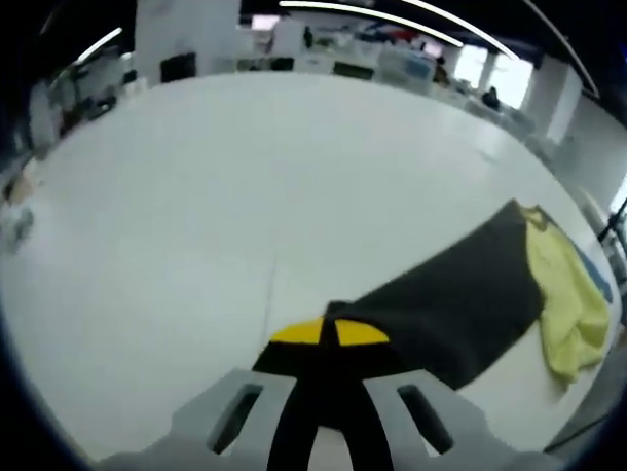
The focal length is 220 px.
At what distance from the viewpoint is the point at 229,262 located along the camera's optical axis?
0.539 ft

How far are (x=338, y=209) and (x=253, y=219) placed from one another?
0.271ft

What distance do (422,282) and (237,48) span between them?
2.514 meters

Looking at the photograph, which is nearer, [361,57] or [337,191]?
[337,191]

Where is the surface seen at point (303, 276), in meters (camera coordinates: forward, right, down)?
(0.163, -0.008, 0.031)

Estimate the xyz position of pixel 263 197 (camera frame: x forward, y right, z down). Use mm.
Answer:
(214, -50, -37)

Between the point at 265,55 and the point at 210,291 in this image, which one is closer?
the point at 210,291

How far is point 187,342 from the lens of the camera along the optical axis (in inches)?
4.70

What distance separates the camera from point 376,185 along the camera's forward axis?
246 mm

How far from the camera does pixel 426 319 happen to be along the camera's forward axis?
5.21 inches

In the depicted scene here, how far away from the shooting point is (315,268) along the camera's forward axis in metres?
0.169

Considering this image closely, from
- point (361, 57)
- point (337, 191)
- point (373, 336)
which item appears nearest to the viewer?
point (373, 336)

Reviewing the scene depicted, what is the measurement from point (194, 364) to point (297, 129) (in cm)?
34.2

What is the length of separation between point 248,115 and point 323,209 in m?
0.285

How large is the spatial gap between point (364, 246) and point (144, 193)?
261mm

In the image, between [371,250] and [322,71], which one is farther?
[322,71]

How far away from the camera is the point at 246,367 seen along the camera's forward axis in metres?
0.116

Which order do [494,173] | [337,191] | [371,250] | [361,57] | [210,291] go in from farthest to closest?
[361,57], [494,173], [337,191], [371,250], [210,291]

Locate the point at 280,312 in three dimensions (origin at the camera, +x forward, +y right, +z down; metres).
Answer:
(0.144, -0.023, 0.053)

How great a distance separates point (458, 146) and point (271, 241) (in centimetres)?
47.1

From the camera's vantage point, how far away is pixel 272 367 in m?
0.069

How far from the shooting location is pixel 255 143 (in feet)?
0.939

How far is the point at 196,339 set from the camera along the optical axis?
0.122 meters
